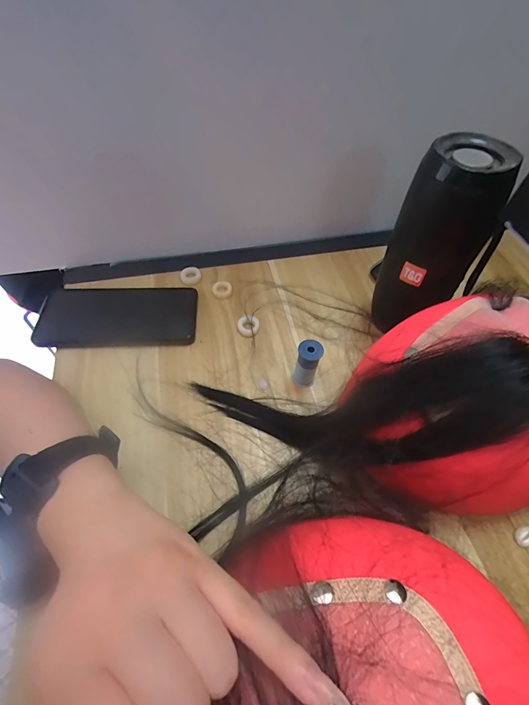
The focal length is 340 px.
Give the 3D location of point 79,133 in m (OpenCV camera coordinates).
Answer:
(-0.089, -0.106, 0.165)

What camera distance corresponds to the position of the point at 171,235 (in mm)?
384

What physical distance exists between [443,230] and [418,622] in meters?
0.261

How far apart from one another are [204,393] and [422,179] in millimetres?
255

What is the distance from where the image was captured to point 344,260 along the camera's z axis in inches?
17.18

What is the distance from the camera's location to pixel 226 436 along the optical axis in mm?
301

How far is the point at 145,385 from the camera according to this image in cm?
32.8

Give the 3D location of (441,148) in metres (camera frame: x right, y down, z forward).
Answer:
(0.129, -0.148, 0.248)

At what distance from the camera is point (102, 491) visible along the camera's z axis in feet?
0.651

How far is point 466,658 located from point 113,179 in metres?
0.327

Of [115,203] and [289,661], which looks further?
[115,203]

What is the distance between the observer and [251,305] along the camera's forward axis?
0.377 m

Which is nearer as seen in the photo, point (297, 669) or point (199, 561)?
point (297, 669)

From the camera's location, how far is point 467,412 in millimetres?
204

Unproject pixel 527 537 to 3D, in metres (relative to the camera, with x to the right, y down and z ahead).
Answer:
(0.202, 0.142, 0.262)

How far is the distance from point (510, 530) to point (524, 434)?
0.123 m

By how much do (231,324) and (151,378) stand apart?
97 millimetres

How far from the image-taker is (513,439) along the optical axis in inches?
7.76

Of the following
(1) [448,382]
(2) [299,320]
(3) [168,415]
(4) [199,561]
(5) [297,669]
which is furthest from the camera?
(2) [299,320]

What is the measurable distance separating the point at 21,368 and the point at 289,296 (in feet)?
0.901

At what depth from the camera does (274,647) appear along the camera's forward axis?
13.1cm

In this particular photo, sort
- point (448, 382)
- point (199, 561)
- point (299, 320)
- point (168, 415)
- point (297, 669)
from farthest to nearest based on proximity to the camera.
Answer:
point (299, 320)
point (168, 415)
point (448, 382)
point (199, 561)
point (297, 669)

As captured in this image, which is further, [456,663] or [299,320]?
[299,320]
